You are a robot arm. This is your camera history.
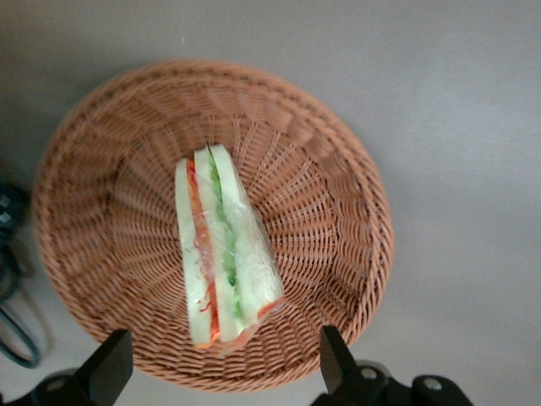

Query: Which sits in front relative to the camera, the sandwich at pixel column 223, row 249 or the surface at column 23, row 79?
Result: sandwich at pixel column 223, row 249
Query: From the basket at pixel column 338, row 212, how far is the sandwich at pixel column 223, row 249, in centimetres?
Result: 11.7
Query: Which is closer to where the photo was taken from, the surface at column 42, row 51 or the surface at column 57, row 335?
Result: surface at column 42, row 51
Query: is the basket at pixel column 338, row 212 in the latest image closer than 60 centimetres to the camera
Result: yes
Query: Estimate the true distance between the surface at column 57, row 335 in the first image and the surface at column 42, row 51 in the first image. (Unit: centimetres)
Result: 30.1
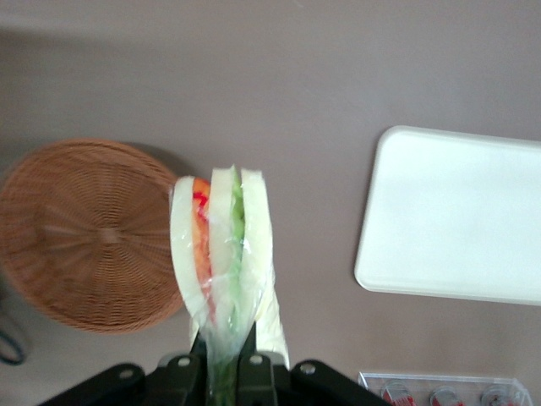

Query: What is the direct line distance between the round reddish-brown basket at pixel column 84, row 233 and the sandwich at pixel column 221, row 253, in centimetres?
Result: 44.7
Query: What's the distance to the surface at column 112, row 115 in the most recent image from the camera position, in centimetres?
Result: 46.8
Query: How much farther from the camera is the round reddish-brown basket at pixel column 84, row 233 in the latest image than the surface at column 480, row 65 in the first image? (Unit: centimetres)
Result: 24.1
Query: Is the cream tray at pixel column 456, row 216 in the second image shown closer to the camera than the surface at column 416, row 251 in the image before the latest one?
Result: no
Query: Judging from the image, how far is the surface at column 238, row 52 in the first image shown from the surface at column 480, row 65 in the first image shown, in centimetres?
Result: 19.2
